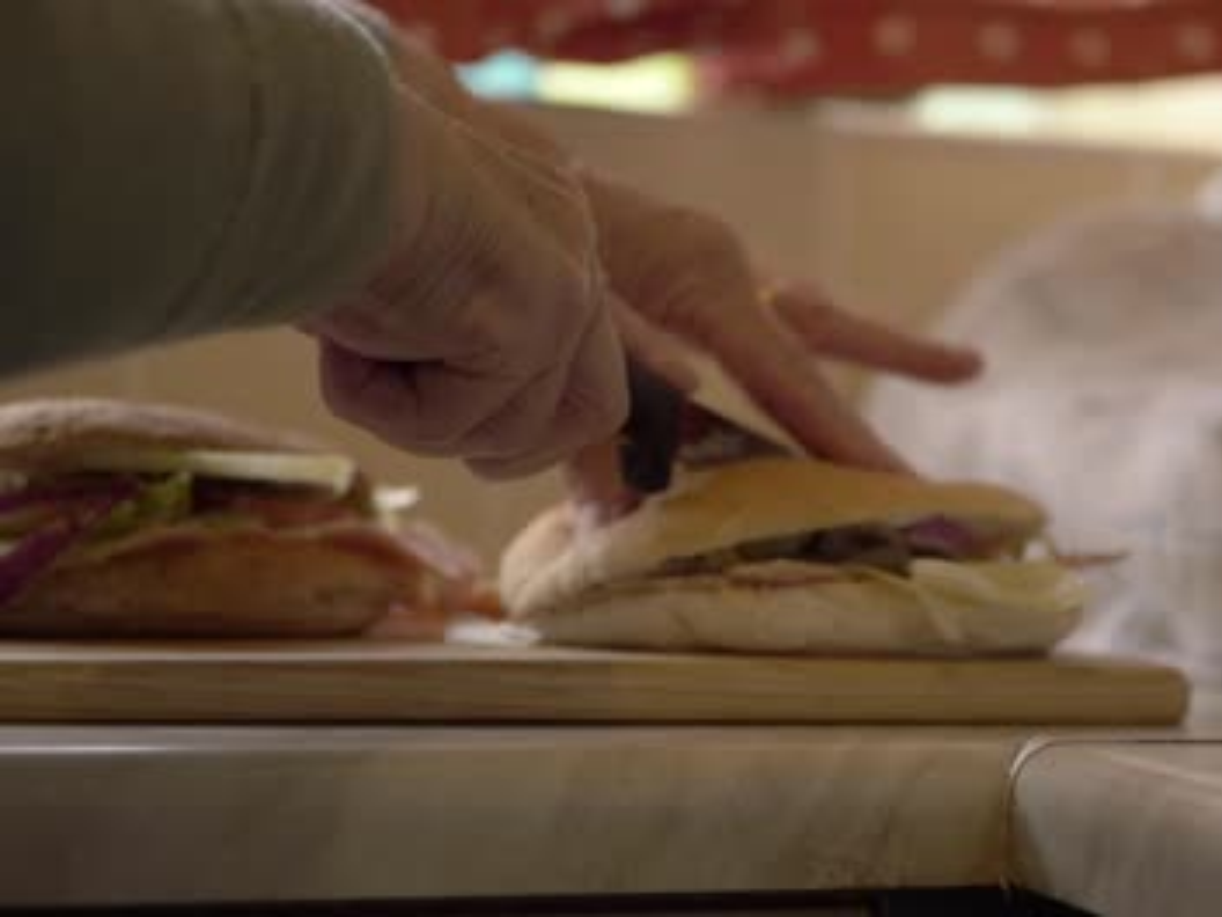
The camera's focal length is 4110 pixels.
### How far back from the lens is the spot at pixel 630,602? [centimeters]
around 110.6 cm

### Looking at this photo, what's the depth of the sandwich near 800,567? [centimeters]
around 110.6 cm

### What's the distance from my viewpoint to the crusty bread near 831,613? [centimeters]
around 110.1 cm

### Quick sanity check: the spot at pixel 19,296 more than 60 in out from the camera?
no

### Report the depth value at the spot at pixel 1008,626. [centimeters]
around 111.7 cm

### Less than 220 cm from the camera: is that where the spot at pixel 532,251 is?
yes

